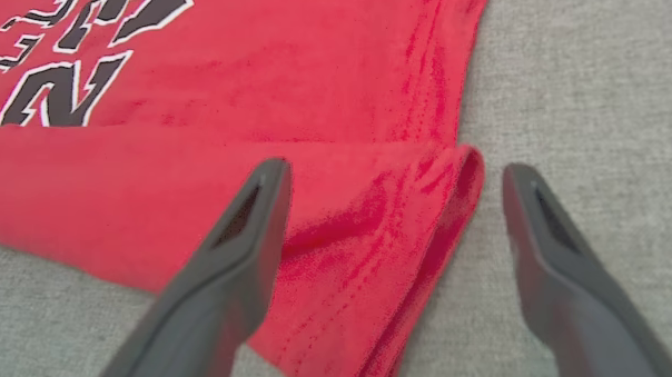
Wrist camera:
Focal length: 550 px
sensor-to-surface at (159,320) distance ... 3 inches
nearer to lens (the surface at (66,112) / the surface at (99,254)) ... The surface at (99,254)
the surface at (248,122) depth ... 7 inches
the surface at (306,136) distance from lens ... 7 inches
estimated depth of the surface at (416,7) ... 7 inches
